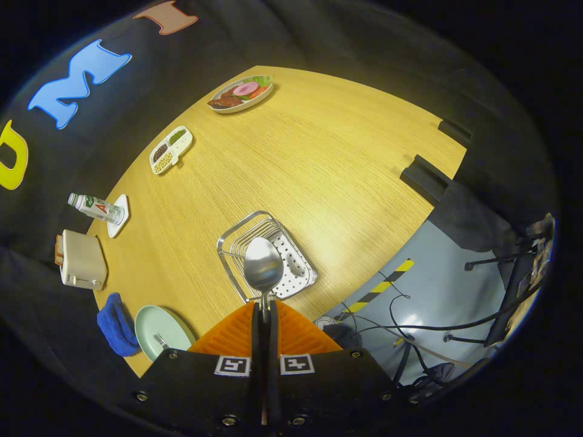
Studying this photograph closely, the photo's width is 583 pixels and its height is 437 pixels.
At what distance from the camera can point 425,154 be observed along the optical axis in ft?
0.94

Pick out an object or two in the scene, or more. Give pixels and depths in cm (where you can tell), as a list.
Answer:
- bottle (95,208)
- pale green plate (163,331): 28.5 cm
- toaster (81,260)
- spoon (264,267)
- wire cutlery holder (293,267)
- blue cloth (117,325): 27.1 cm

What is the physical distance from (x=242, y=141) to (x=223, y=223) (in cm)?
22.2

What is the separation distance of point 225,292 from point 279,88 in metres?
0.61

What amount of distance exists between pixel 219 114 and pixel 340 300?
61.9 cm

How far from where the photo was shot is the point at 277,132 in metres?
0.39

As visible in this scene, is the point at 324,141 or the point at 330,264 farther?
the point at 324,141

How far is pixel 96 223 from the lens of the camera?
548mm

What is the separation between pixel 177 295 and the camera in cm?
31.7

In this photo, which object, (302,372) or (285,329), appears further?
(285,329)

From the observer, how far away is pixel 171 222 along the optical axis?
0.39 metres

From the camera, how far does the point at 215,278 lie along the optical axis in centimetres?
31.0

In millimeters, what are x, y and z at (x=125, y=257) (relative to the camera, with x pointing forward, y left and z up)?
(406, 462, -123)

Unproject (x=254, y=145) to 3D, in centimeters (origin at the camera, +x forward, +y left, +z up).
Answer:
(39.6, 7.4, 17.9)

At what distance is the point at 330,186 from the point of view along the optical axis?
31.5 centimetres

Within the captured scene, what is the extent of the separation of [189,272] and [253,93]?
57.4 centimetres

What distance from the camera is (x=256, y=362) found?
66 millimetres

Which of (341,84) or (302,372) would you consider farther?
(341,84)
